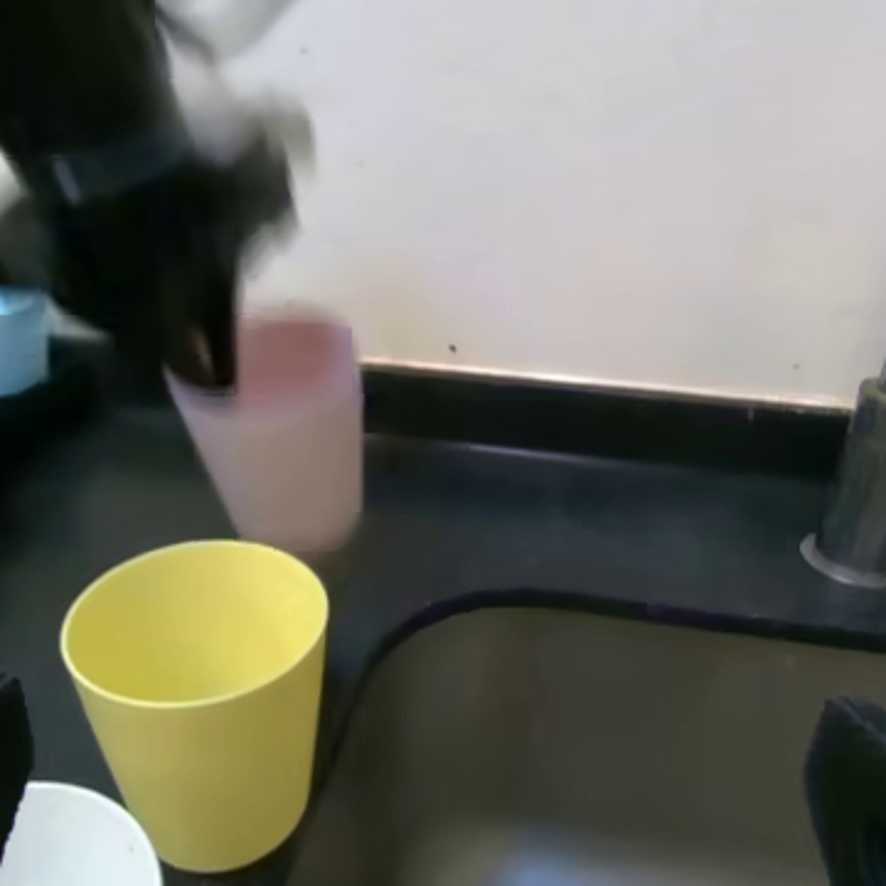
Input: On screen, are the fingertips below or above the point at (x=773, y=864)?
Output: The fingertips appear above the point at (x=773, y=864) in the image.
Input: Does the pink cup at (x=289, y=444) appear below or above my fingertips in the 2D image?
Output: The pink cup at (x=289, y=444) appears above the fingertips in the 2D image.
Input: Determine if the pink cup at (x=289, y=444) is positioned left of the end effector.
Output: Yes.
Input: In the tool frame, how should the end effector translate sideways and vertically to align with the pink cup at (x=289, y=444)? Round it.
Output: Move 6 cm to the left and 8 cm down.
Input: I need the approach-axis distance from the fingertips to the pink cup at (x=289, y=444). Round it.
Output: The pink cup at (x=289, y=444) is 21 cm ahead.
